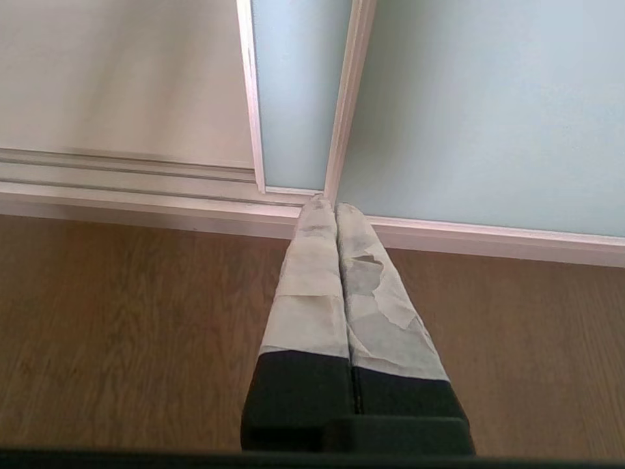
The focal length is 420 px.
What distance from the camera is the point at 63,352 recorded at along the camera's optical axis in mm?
684

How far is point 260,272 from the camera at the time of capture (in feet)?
2.539

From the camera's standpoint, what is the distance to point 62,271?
746 mm

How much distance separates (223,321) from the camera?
72.9 cm

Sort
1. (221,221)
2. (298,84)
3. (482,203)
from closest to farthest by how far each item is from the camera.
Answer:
1. (298,84)
2. (482,203)
3. (221,221)

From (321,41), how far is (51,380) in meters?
0.656

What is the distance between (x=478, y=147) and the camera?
0.549 metres

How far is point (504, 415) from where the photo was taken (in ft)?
2.336

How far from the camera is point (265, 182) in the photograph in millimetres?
733

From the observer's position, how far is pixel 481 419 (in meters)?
0.704

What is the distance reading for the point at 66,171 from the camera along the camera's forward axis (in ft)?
2.469

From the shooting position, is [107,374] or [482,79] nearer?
[482,79]

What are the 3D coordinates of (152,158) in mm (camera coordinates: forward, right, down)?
(777, -299, -142)

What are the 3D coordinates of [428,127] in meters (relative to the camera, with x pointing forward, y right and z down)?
(0.523, 0.142, -0.131)

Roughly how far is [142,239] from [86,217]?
0.381 feet

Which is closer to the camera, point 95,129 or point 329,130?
point 329,130

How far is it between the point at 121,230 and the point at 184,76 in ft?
1.130

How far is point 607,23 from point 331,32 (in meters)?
0.251

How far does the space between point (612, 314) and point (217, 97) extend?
86.9 centimetres

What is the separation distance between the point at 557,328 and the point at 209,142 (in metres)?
0.733

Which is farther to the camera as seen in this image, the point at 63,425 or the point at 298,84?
the point at 63,425

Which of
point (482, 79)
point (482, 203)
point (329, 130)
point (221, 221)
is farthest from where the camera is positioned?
point (221, 221)

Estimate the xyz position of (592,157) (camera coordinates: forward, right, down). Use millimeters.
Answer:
(559, 362, -99)
